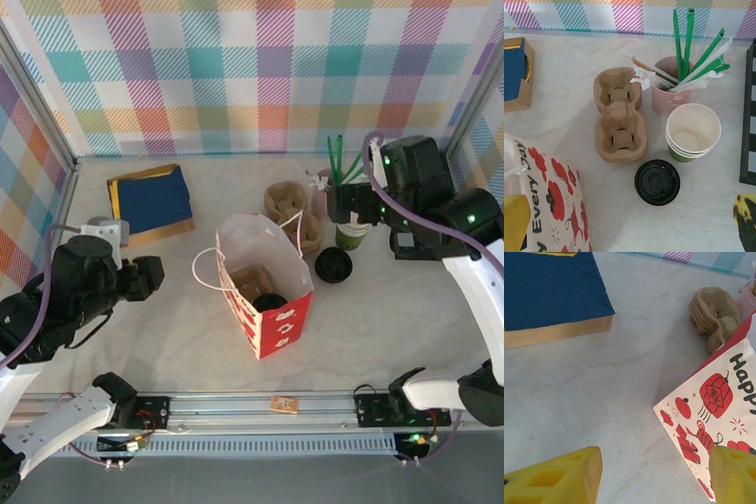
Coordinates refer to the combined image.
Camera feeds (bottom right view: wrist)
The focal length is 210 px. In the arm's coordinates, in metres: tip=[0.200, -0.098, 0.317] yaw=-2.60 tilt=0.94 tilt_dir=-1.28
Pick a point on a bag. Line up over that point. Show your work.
Bag: at (740, 405)
Spot straight below the gripper: (598, 472)
Error right in the image ≈ 0.121 m
Error up in the image ≈ 0.059 m
Image right, in the arm's axes = (cos(yaw), sin(yaw)) = (cos(-2.60), sin(-2.60)) = (-0.857, -0.516)
Image up, in the arm's axes = (-sin(yaw), cos(yaw)) = (0.516, -0.857)
Move = error right × image right + error up × image up = 0.121 × (-0.857, -0.516) + 0.059 × (0.516, -0.857) = (-0.073, -0.113) m
Target = tip + move = (0.200, -0.098) + (-0.073, -0.113) = (0.127, -0.211) m
Length of the move = √((-0.073)² + (-0.113)²) = 0.135 m
Lined up before moving (within 0.02 m)? 0.135 ≥ 0.02, so no
